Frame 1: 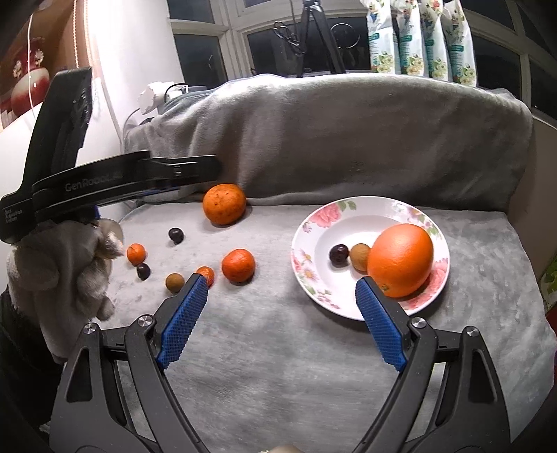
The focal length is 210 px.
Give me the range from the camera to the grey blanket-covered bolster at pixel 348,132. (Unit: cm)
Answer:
26.2 centimetres.
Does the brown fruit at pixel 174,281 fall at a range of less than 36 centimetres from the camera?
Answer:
Yes.
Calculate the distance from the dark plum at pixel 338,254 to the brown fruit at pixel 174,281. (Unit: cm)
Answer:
20.3 centimetres.
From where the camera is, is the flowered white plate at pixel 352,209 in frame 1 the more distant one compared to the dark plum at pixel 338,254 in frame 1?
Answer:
Yes.
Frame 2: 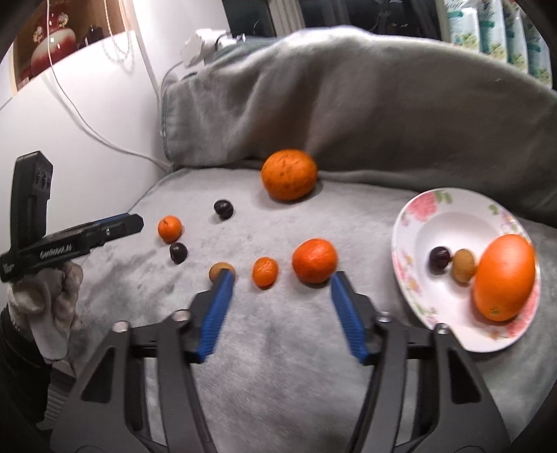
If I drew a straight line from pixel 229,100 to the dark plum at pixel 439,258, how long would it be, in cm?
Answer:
33.3 centimetres.
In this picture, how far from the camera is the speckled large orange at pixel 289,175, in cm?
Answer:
25.1 centimetres.
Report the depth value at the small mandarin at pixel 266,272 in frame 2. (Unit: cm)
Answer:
18.9 centimetres.
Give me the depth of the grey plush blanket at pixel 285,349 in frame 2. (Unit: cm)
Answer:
14.6 centimetres.
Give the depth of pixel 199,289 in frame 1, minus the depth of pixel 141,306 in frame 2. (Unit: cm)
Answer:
-9.5 centimetres.
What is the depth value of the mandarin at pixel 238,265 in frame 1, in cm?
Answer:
23.3 centimetres.
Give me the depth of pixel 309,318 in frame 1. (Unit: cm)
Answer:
19.2 centimetres.
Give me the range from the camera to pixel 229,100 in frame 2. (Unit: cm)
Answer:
28.4 centimetres.
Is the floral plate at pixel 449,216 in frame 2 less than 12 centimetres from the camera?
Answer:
No.
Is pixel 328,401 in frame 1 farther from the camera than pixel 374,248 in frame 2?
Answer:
No.
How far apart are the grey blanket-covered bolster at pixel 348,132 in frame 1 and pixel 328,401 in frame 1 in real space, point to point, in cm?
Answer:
30.1 centimetres.
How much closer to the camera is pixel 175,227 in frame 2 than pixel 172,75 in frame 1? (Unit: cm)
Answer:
25.6 centimetres.
